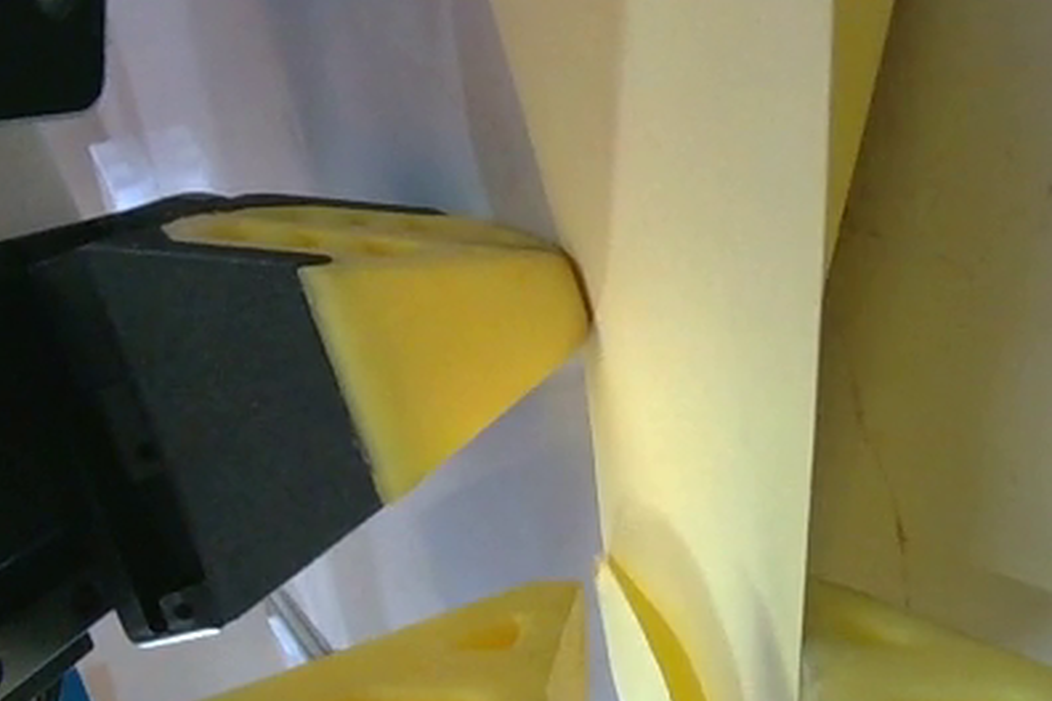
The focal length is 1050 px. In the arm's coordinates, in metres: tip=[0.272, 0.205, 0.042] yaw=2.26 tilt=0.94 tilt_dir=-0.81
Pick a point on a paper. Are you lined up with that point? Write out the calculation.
Paper: at (689, 6)
Going straight down, the gripper lands at: (920, 489)
Gap right in the image ≈ -0.035 m
Gap up in the image ≈ 0.044 m
Image right, in the arm's axes = (cos(yaw), sin(yaw)) = (cos(2.26), sin(2.26)) = (-0.636, 0.772)
Image up, in the arm's axes = (-sin(yaw), cos(yaw)) = (-0.772, -0.636)
Move = gap right × image right + gap up × image up = -0.035 × (-0.636, 0.772) + 0.044 × (-0.772, -0.636) = (-0.012, -0.055) m
Goal = tip + move = (0.272, 0.205) + (-0.012, -0.055) = (0.260, 0.150) m
Length of the move = √((-0.012)² + (-0.055)²) = 0.056 m
Lined up (within 0.02 m)? 0.056 ≥ 0.02, so no
